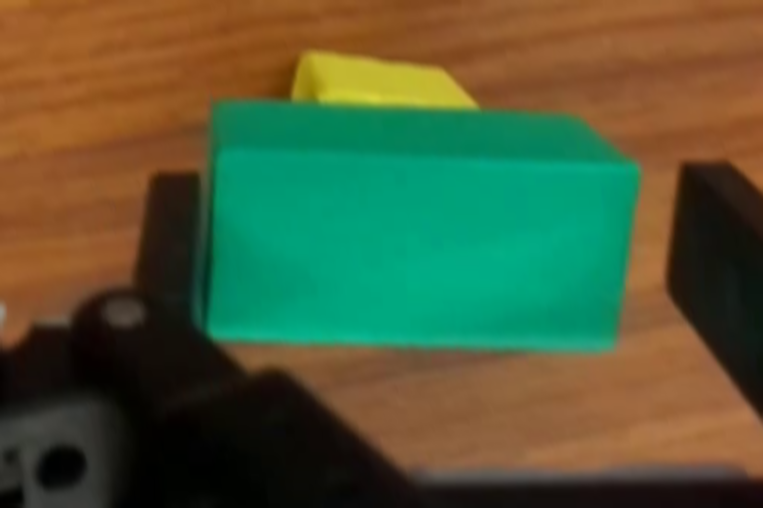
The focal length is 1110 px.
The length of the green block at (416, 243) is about 5.8 cm.
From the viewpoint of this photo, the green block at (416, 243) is 15.2 cm away.
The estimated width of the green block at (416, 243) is 3.6 cm.
